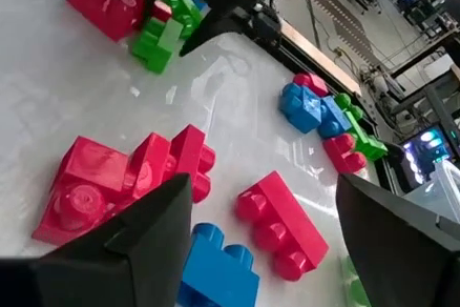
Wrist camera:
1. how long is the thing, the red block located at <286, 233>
9.4 cm, roughly.
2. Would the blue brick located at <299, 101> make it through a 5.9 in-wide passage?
yep
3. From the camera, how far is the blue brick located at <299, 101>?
Roughly 49.3 cm.
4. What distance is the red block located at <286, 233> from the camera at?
Estimated at 31.8 cm.
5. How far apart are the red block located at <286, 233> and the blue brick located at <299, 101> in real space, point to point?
Roughly 23.0 cm in a straight line.
